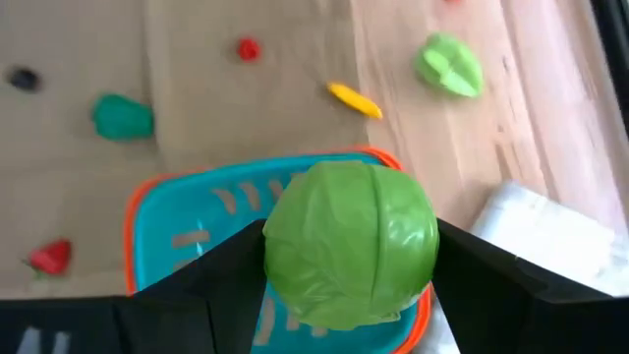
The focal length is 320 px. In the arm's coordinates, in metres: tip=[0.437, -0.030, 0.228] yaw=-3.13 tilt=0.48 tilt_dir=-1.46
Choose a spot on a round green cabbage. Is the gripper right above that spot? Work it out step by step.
Round green cabbage: pixel (351, 244)
Where the gripper would land: (351, 231)
Gap right in the image ≈ -0.002 m
Gap up in the image ≈ -0.002 m
Image right, in the arm's axes = (cos(yaw), sin(yaw)) = (cos(-3.13), sin(-3.13)) = (-1.000, -0.012)
Image up, in the arm's axes = (-sin(yaw), cos(yaw)) = (0.012, -1.000)
Move = gap right * image right + gap up * image up = -0.002 * (-1.000, -0.012) + (-0.002) * (0.012, -1.000) = (0.002, 0.002) m
Goal = tip + move = (0.437, -0.030) + (0.002, 0.002) = (0.439, -0.028) m
Distance to move = sqrt(0.002^2 + 0.002^2) = 0.003 m
Lined up (within 0.02 m)? 0.003 < 0.02, so yes
